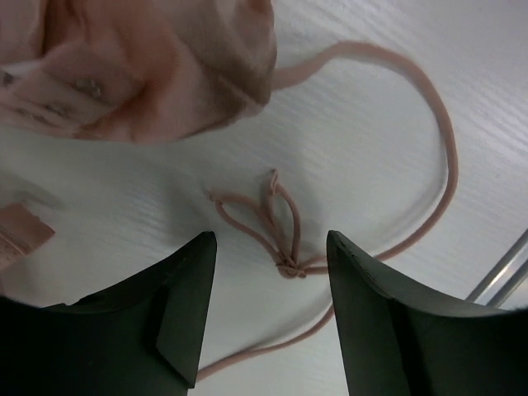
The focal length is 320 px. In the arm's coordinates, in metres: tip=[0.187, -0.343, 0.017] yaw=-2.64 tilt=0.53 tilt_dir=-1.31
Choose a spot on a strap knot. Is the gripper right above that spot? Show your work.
Strap knot: pixel (289, 266)
Where the gripper would land: (269, 236)
Error right in the image ~ 0.010 m
Error up in the image ~ -0.018 m
Image right, in the arm's axes = (cos(yaw), sin(yaw)) = (cos(-2.64), sin(-2.64)) = (-0.877, -0.481)
Image up, in the arm's axes = (-sin(yaw), cos(yaw)) = (0.481, -0.877)
Move = error right * image right + error up * image up = 0.010 * (-0.877, -0.481) + (-0.018) * (0.481, -0.877) = (-0.017, 0.011) m
Target = tip + move = (0.187, -0.343) + (-0.017, 0.011) = (0.170, -0.332) m
Length of the move = sqrt((-0.017)**2 + 0.011**2) = 0.02025 m
Lined up (within 0.02 m)? 0.02025 >= 0.02, so no
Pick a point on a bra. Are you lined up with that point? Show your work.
Bra: pixel (140, 66)
Where the gripper would land: (269, 236)
Error right in the image ~ -0.034 m
Error up in the image ~ 0.073 m
Image right, in the arm's axes = (cos(yaw), sin(yaw)) = (cos(-2.64), sin(-2.64)) = (-0.877, -0.481)
Image up, in the arm's axes = (-sin(yaw), cos(yaw)) = (0.481, -0.877)
Move = error right * image right + error up * image up = -0.034 * (-0.877, -0.481) + 0.073 * (0.481, -0.877) = (0.065, -0.048) m
Target = tip + move = (0.187, -0.343) + (0.065, -0.048) = (0.252, -0.391) m
Length of the move = sqrt(0.065**2 + (-0.048)**2) = 0.081 m
Lined up (within 0.02 m)? 0.081 >= 0.02, so no
